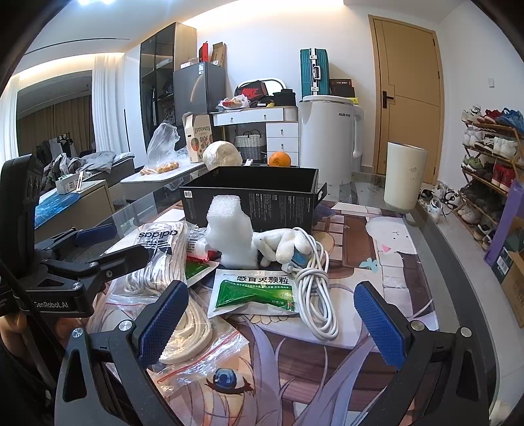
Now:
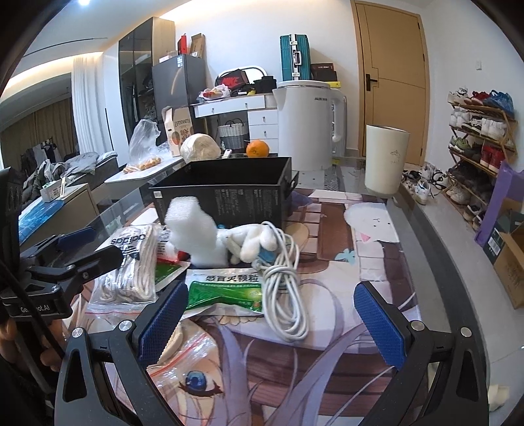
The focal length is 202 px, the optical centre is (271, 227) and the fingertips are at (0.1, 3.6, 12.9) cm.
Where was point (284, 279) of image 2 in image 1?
[316, 282]
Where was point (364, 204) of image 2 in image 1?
[383, 218]
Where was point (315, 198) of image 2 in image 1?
[338, 210]
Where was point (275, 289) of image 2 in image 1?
[309, 290]
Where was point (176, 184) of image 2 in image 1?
[208, 186]
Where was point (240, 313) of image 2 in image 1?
[272, 312]
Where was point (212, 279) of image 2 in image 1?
[243, 279]
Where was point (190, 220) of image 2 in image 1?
[233, 218]
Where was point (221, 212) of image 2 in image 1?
[253, 216]
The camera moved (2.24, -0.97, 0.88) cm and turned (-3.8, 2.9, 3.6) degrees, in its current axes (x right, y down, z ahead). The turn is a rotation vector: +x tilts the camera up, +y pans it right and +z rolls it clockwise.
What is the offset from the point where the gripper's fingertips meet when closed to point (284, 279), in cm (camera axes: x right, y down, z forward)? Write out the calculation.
In image 1: (316, 282)
Lens distortion: small
With the camera's turn undone = (316, 282) rotated by (3.8, -2.9, -3.6) degrees = (308, 265)
Disparity in x = 308 − 284 = 24 px
Pixels from centre = 308 − 271 = 37 px
Depth = (focal length × move right − pixels from centre × move ahead) ÷ disparity = (202 × 2.24 − 37 × 0.88) ÷ 24 = (452.48 − 32.56) ÷ 24 = 419.92 ÷ 24 = 17.5 cm
Right of the camera ≈ 1.2 cm
Down from the camera ≈ 4.7 cm
Offset = (right, down, depth) − fingertips = (1.2, 4.7, 17.5) − (0.1, 3.6, 12.9) = (1.1, 1.1, 4.6) cm
If I closed now, would that point be between the fingertips? no
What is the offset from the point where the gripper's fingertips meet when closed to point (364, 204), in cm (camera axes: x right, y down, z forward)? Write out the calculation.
In image 1: (383, 218)
Lens distortion: too large to triangulate
Depth by eye ≈ 30.9 cm
Right of the camera ≈ 15.3 cm
Down from the camera ≈ -3.7 cm
Offset = (right, down, depth) − fingertips = (15.3, -3.7, 30.9) − (0.1, 3.6, 12.9) = (15.2, -7.3, 18.0) cm
If I closed now, would that point be between the fingertips? no
